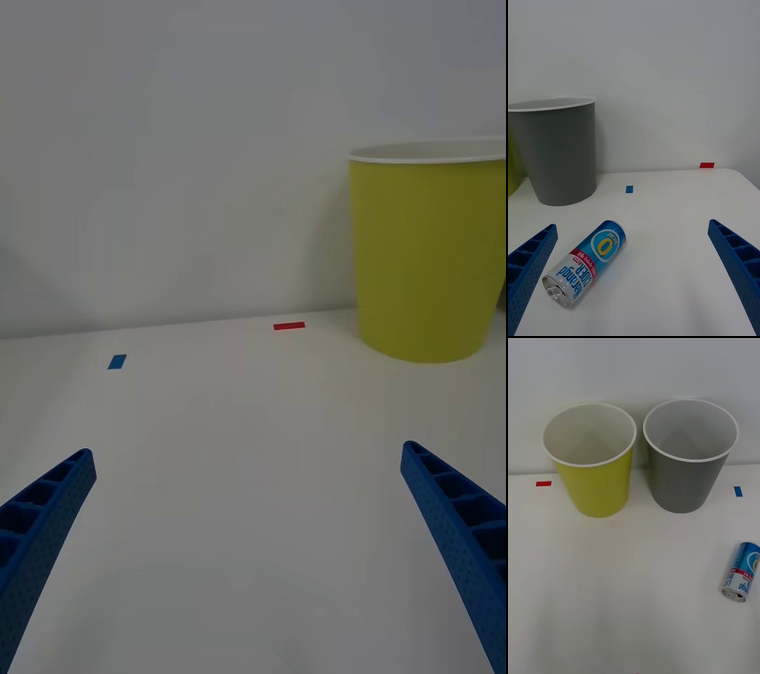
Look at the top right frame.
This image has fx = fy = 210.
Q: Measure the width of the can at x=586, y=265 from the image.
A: 5.5 cm
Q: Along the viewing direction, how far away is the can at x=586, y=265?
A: 28.5 cm
